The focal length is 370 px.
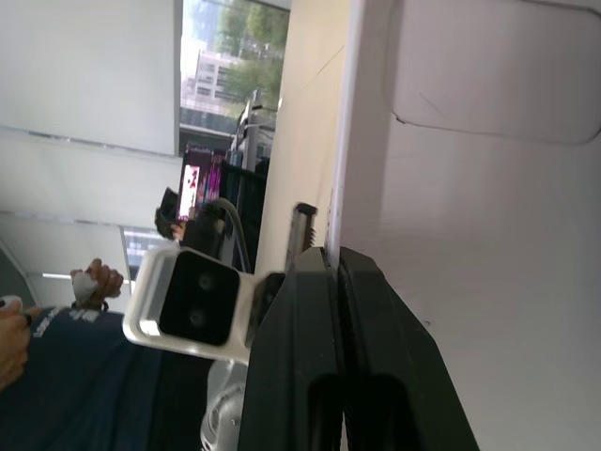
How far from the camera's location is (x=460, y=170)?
112 mm

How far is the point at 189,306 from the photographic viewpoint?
0.173 metres

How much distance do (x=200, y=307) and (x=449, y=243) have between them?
0.387ft

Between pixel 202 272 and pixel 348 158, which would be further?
pixel 202 272

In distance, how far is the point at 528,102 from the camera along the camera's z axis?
11.5cm

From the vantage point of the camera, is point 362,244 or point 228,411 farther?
point 228,411

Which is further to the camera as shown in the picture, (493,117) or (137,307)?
(137,307)

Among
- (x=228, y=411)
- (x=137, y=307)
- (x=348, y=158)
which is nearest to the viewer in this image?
(x=348, y=158)

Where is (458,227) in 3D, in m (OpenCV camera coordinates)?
(0.049, 0.001, 0.111)

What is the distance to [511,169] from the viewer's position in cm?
11.4

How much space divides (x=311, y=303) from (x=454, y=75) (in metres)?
0.089

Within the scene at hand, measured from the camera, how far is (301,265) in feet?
0.263

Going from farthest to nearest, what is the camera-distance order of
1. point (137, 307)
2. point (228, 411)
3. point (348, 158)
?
point (228, 411) → point (137, 307) → point (348, 158)

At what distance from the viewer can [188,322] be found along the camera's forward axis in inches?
6.75

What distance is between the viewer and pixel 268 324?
6.9 centimetres

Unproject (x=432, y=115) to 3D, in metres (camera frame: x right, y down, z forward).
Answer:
(0.042, -0.034, 0.113)

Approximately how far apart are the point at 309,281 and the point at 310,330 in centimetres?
1.2

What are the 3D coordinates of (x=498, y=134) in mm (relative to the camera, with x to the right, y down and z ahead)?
(63, -28, 115)

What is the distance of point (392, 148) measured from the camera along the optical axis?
0.110 meters

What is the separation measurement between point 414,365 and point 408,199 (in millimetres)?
59

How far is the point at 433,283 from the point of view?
0.363 ft

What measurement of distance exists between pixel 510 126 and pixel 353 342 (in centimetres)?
9.2

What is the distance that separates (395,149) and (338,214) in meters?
0.033
